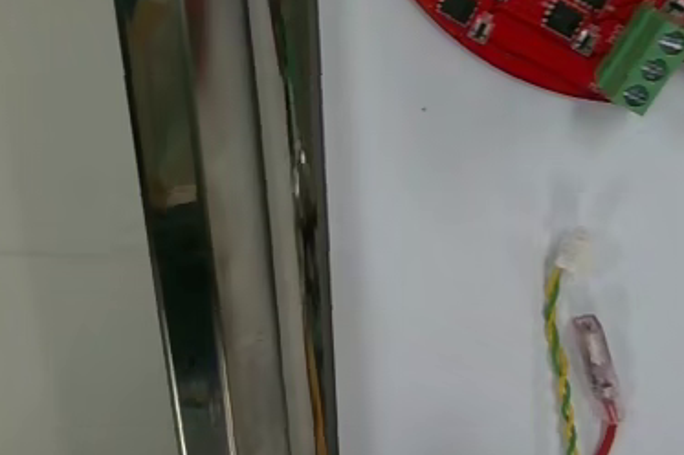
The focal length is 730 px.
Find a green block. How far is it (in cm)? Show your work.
Location: (651, 48)
Opposite edges: (615, 104), (672, 18)
Apparent span = √((672 − 615)² + (104 − 18)²) = 103 px
Actual span ≈ 1.7 cm
Depth = focal length × actual span / apparent span = 730 × 1.7 / 103 = 12.0 cm
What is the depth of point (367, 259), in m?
0.151
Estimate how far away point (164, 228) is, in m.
0.124
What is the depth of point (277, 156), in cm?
13.6
